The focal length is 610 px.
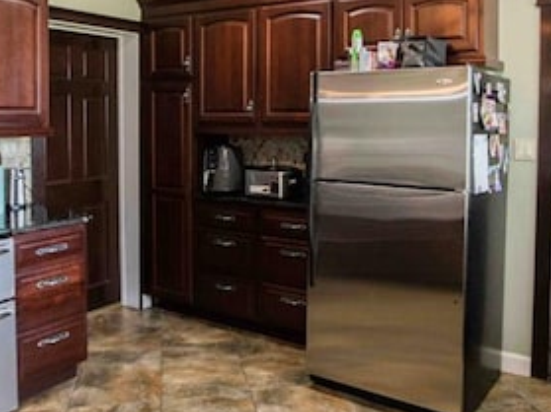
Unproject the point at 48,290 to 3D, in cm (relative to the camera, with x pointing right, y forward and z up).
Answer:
(-112, 312, -41)

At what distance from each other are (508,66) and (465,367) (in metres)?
1.59

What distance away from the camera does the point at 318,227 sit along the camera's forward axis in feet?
10.3

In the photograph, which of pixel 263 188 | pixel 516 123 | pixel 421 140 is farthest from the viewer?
pixel 263 188

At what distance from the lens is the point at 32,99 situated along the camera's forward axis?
3.21 m

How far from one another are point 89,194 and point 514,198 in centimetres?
283

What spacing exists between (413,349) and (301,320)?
96 cm

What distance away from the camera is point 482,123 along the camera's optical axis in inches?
108

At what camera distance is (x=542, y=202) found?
323 centimetres

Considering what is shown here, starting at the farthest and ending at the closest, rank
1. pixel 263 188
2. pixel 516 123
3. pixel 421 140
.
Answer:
pixel 263 188, pixel 516 123, pixel 421 140

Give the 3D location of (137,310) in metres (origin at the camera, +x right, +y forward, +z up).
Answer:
(-0.99, 4.53, -0.73)

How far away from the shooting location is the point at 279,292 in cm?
382

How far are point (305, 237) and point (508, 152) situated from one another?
4.14 ft

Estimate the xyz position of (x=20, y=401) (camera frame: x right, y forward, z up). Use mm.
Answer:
(-1229, 3114, -928)

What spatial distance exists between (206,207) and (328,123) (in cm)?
134

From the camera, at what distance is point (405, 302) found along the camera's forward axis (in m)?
2.94

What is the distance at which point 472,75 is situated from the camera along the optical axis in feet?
8.50

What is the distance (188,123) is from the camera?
4.07 meters

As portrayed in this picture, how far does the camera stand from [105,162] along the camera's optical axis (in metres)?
4.44

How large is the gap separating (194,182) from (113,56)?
1133mm

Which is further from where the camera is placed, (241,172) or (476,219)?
(241,172)

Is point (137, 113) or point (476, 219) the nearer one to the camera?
point (476, 219)
